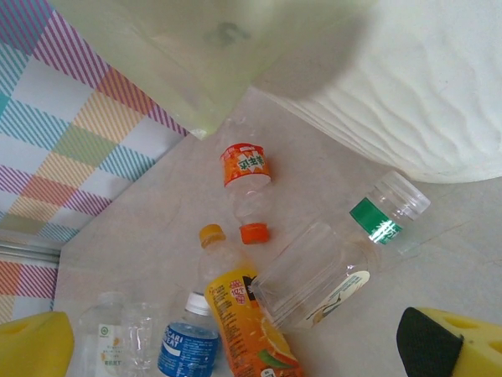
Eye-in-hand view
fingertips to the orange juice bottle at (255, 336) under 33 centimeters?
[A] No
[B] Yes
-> [B]
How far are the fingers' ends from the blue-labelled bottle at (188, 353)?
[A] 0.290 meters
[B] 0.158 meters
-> [A]
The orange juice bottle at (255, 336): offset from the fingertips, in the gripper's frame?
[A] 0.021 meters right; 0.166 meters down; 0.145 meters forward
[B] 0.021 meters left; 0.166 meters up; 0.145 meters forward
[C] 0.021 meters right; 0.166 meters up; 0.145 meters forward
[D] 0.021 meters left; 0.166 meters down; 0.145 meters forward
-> [A]
